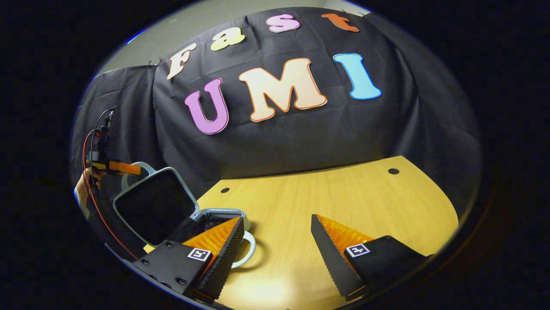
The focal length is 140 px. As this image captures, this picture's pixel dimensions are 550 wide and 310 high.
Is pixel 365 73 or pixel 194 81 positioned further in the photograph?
pixel 194 81

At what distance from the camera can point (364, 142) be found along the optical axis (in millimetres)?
584

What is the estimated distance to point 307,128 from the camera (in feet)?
2.007

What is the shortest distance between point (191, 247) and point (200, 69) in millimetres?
904

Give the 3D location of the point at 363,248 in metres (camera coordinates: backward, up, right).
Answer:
(-0.061, -0.072, 0.061)

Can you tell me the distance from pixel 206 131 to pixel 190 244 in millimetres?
731

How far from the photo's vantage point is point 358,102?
51.1 cm

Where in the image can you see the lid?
(152, 206)

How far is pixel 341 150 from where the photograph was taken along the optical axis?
24.70 inches

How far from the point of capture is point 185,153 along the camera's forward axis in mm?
765

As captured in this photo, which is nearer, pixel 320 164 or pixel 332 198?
pixel 332 198

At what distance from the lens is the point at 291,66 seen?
1.652 ft

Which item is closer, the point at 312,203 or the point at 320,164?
the point at 312,203

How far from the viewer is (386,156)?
23.13 inches

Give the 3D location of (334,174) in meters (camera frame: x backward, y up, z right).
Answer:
(-0.631, -0.088, 0.288)

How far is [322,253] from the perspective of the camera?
92 mm

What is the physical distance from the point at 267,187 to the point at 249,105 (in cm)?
46.5

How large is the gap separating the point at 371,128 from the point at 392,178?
0.293 metres
